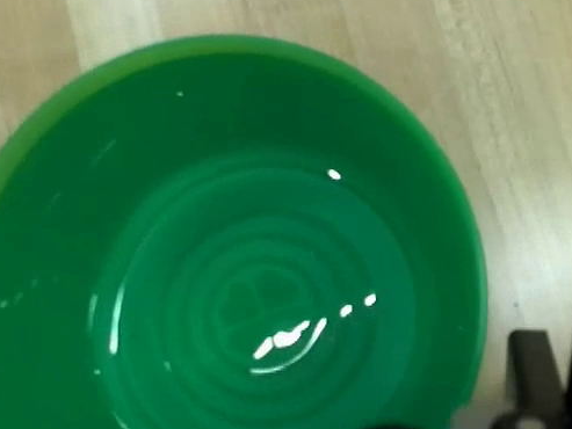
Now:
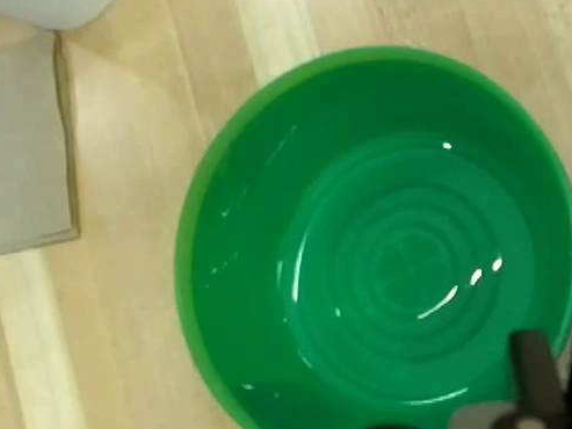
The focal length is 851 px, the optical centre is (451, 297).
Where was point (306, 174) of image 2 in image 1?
[139, 187]
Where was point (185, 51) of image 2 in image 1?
out of view
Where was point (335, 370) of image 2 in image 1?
out of view
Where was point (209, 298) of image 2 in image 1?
out of view
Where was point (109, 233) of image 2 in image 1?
out of view
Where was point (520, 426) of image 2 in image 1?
on the gripper
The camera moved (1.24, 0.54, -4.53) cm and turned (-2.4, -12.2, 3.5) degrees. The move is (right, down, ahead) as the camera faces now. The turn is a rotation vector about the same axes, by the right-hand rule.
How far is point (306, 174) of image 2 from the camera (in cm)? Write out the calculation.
Same point in image 1: (139, 187)
Lens distortion: small
Corrected for the turn = (139, 187) rotated by (2.4, 12.2, -3.5) degrees = (324, 170)
Disparity in x = 324 - 306 = 18 px
Pixels from centre = 324 - 451 = -127 px
Depth = (focal length * move right - pixels from centre * move ahead) / disparity = (851 * 1.24 - (-127) * (-4.53)) / 18 = (1055.24 - 575.31) / 18 = 479.93 / 18 = 26.7 cm
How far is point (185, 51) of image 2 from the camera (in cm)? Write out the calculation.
Same point in image 1: out of view, so can't triangulate
Depth: about 32.8 cm
